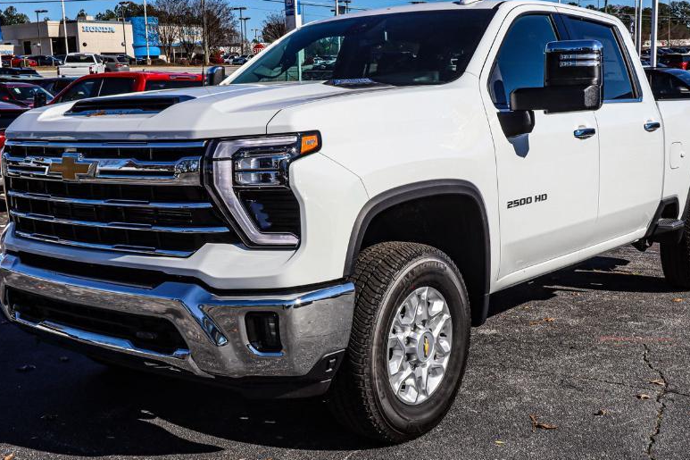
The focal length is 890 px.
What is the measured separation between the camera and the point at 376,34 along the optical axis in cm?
506

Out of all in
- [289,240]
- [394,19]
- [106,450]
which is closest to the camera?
[289,240]

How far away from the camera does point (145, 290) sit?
11.4ft

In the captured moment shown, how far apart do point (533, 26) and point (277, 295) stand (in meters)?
2.53

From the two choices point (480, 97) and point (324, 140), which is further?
point (480, 97)

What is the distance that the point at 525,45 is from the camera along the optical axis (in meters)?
4.86

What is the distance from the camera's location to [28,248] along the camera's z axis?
4.06m

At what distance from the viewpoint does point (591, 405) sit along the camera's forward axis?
442cm

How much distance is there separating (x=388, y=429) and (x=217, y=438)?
0.85 meters

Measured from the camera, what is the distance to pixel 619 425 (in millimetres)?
4148

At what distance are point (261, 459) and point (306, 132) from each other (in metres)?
1.48

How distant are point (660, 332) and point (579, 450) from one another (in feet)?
6.98

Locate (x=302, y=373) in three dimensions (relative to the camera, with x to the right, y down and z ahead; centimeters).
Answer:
(-16, 55, 341)

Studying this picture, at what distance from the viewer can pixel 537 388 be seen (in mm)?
4697

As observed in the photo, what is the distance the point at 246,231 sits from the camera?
3.35 metres

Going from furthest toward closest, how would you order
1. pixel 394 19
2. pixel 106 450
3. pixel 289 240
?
pixel 394 19 → pixel 106 450 → pixel 289 240

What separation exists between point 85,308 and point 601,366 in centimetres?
290

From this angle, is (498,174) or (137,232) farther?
(498,174)

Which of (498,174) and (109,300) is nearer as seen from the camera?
(109,300)

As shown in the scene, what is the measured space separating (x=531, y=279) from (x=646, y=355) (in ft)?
3.12

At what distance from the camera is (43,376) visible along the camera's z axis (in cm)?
510

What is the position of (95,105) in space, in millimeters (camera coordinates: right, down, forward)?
(-1136, -563, 4082)

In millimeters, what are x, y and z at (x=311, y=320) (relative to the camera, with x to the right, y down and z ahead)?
(-125, 340, 3358)
